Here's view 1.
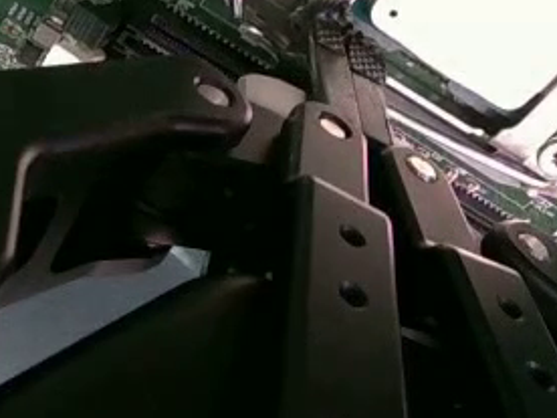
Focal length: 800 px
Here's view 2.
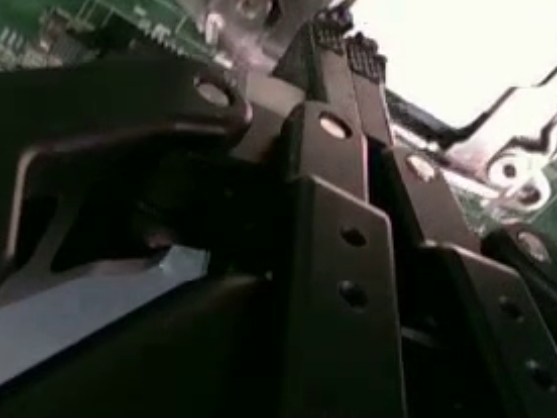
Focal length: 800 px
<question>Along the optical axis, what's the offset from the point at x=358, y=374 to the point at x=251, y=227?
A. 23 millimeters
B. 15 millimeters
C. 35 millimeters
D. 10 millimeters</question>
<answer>C</answer>
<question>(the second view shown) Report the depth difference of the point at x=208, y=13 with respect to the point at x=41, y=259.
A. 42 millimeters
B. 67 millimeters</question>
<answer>B</answer>
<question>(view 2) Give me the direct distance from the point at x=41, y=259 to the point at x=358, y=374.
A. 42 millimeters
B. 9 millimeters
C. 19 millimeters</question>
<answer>A</answer>
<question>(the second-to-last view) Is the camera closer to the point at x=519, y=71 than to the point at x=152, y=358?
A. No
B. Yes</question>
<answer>A</answer>
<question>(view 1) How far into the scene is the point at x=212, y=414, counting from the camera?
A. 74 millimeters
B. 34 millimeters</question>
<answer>A</answer>
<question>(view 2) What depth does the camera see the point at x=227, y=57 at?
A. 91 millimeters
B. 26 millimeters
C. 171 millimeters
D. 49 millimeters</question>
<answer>C</answer>
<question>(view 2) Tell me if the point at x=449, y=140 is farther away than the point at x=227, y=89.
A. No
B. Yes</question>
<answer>B</answer>
